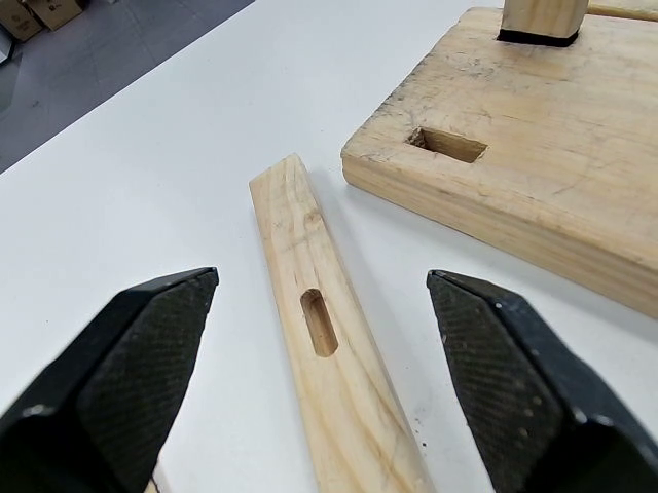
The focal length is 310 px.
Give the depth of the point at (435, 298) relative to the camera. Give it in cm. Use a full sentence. The point at (435, 298) lies at roughly 9.5 centimeters from the camera.
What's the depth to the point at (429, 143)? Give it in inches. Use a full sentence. The camera sees the point at (429, 143) at a depth of 6.8 inches.
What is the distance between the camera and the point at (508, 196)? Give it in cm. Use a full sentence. In camera coordinates, the point at (508, 196) has a depth of 13.3 centimeters.
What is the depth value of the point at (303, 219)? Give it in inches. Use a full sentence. In camera coordinates, the point at (303, 219) has a depth of 6.9 inches.
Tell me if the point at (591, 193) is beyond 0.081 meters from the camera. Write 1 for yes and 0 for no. 1
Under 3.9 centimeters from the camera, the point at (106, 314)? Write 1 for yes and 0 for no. 0
